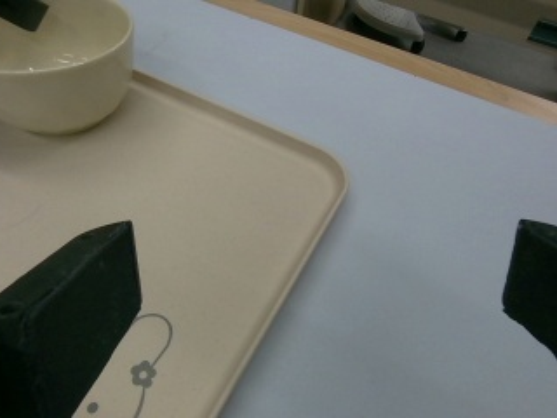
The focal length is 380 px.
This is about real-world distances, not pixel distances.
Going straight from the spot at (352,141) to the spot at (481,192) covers eleven centimetres.
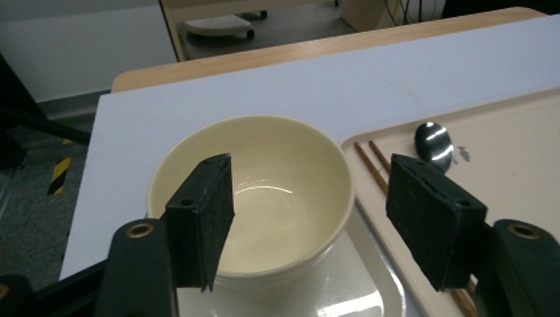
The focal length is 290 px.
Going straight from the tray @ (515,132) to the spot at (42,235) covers one hundred twenty centimetres.
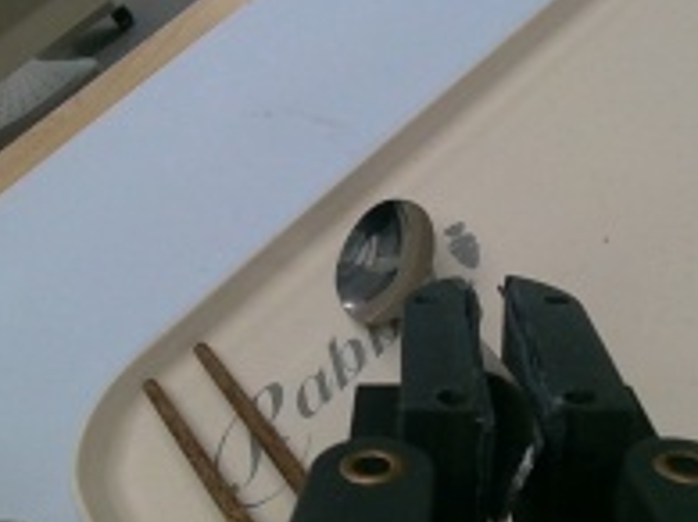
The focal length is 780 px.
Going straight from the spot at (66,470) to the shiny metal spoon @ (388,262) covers twelve centimetres.
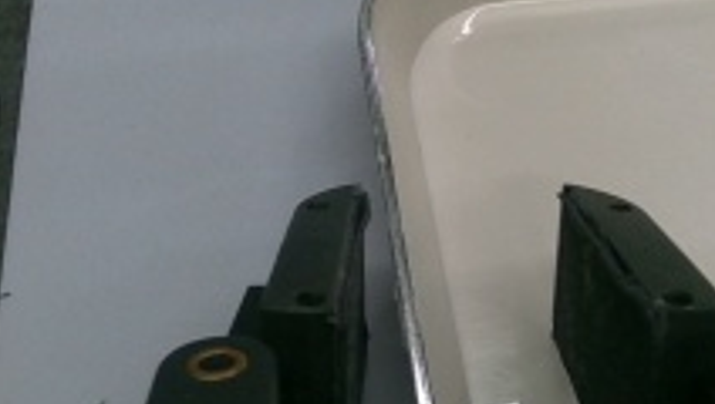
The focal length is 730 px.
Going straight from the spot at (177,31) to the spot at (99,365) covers seven centimetres.
